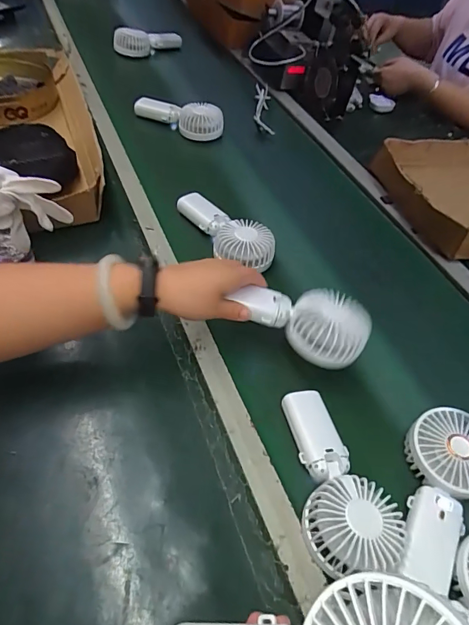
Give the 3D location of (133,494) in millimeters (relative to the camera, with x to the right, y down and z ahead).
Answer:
(-96, 172, 388)

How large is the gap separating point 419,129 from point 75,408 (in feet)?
3.301

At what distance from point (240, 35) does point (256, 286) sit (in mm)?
953

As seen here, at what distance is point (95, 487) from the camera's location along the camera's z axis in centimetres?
38.6

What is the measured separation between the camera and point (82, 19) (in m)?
1.084

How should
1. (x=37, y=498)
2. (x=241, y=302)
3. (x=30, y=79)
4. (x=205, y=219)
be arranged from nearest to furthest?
(x=37, y=498) → (x=241, y=302) → (x=205, y=219) → (x=30, y=79)

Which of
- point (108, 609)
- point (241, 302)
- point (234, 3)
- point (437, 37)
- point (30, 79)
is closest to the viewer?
point (108, 609)

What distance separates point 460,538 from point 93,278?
0.418 metres

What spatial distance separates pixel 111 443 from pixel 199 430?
90 mm

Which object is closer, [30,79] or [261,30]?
[30,79]

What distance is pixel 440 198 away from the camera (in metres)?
0.904

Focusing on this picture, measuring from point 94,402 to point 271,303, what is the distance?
0.224 m

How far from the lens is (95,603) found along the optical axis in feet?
1.089

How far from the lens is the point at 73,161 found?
65.6cm

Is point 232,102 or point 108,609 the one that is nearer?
point 108,609

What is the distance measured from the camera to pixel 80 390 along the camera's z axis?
1.506ft

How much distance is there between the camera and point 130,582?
0.345m

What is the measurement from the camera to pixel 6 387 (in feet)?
1.453

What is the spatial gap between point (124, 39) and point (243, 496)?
1.001 m

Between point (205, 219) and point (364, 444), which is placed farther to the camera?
point (205, 219)

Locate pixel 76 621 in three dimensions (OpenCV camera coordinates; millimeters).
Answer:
(-126, 246, 323)

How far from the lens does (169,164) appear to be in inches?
40.82

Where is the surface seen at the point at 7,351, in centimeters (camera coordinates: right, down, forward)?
(-21.5, 3.7, 38.5)
